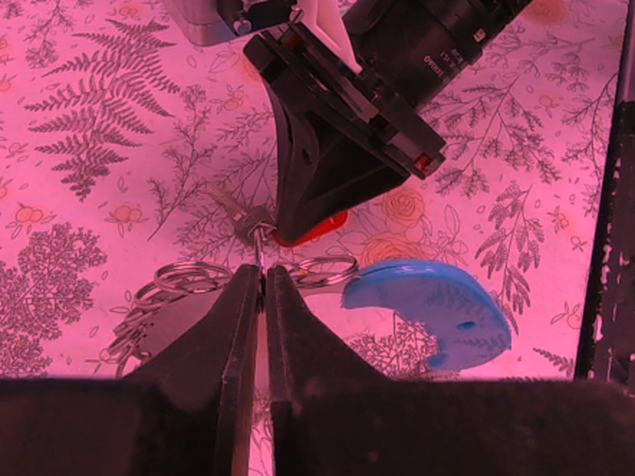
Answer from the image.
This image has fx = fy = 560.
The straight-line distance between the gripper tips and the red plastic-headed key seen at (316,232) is 7 in.
